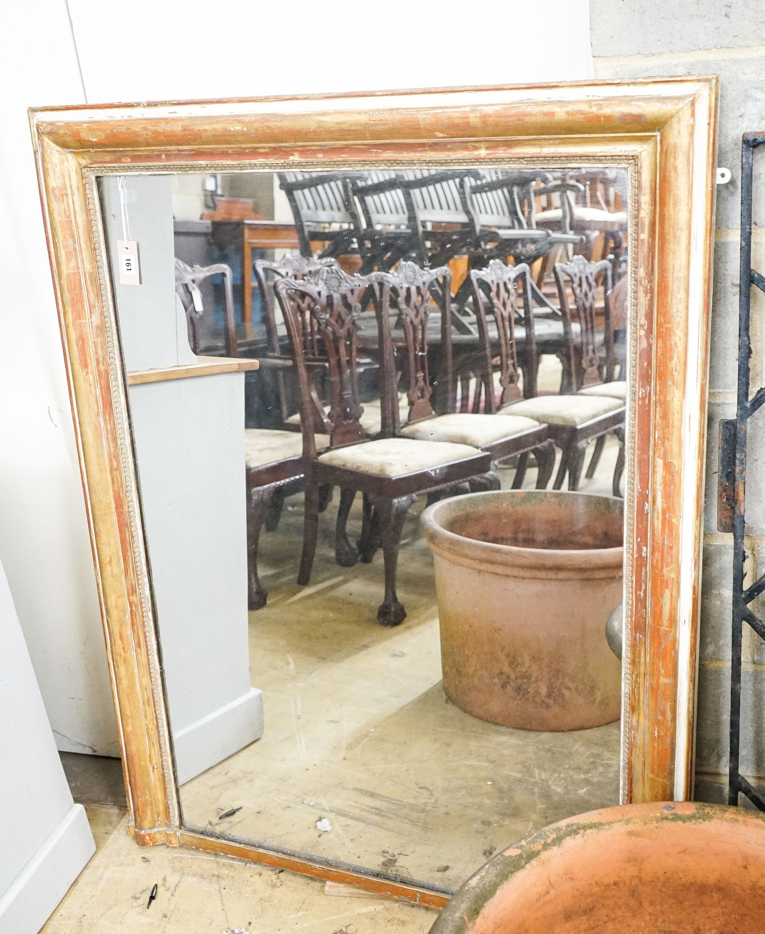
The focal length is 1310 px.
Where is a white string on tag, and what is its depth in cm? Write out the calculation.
Pixel: (123, 208)
Edges: (120, 176), (127, 240)
Size in the image = sqrt((127 - 120)^2 + (240 - 176)^2) = 64 px
Actual size: about 10.7 cm
Depth = focal length * actual size / size in the image = 1310 * 10.7 / 64 = 219.0 cm
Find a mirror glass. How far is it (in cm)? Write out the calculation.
Pixel: (380, 496)
Edges: (352, 171), (413, 883)
Size in the image = sqrt((413 - 352)^2 + (883 - 171)^2) = 715 px
Actual size: about 117.5 cm
Depth = focal length * actual size / size in the image = 1310 * 117.5 / 715 = 215.3 cm
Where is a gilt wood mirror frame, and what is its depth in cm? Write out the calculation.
Pixel: (417, 139)
Edges: (64, 335), (703, 386)
Size in the image = sqrt((703 - 64)^2 + (386 - 335)^2) = 641 px
Actual size: about 97.2 cm
Depth = focal length * actual size / size in the image = 1310 * 97.2 / 641 = 198.6 cm
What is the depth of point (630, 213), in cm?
188.6
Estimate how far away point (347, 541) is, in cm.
219.5
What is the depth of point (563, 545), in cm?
208.1
